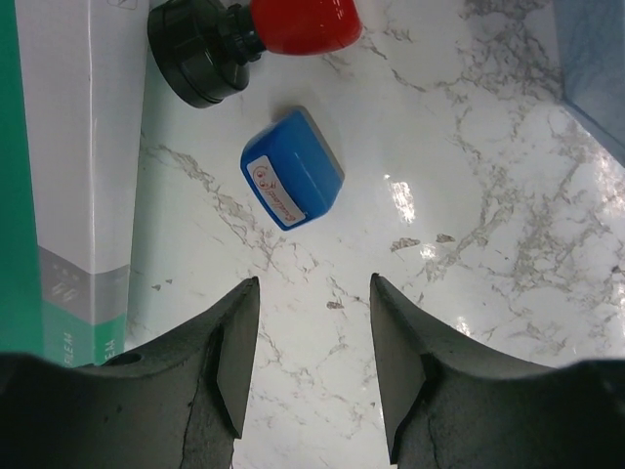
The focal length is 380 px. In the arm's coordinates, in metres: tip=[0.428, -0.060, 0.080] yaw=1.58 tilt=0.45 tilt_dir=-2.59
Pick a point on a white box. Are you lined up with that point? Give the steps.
White box: at (79, 147)
Going straight down, the gripper lands at: (344, 214)
Gap right in the picture ≈ -0.109 m
Gap up in the picture ≈ 0.044 m
Picture right, in the arm's axes = (cos(yaw), sin(yaw)) = (cos(1.58), sin(1.58)) = (-0.009, 1.000)
Picture up, in the arm's axes = (-sin(yaw), cos(yaw)) = (-1.000, -0.009)
Move = gap right × picture right + gap up × picture up = -0.109 × (-0.009, 1.000) + 0.044 × (-1.000, -0.009) = (-0.043, -0.109) m
New position = tip + move = (0.428, -0.060) + (-0.043, -0.109) = (0.385, -0.169) m
Distance to move = √((-0.043)² + (-0.109)²) = 0.117 m
Lined up (within 0.02 m)? 0.117 ≥ 0.02, so no
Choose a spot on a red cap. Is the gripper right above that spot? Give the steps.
Red cap: at (304, 21)
Going straight down, the gripper lands at: (344, 214)
Gap right in the picture ≈ -0.011 m
Gap up in the picture ≈ 0.090 m
Picture right, in the arm's axes = (cos(yaw), sin(yaw)) = (cos(1.58), sin(1.58)) = (-0.009, 1.000)
Picture up, in the arm's axes = (-sin(yaw), cos(yaw)) = (-1.000, -0.009)
Move = gap right × picture right + gap up × picture up = -0.011 × (-0.009, 1.000) + 0.090 × (-1.000, -0.009) = (-0.090, -0.012) m
New position = tip + move = (0.428, -0.060) + (-0.090, -0.012) = (0.338, -0.072) m
Distance to move = √((-0.090)² + (-0.012)²) = 0.091 m
Lined up (within 0.02 m)? 0.091 ≥ 0.02, so no
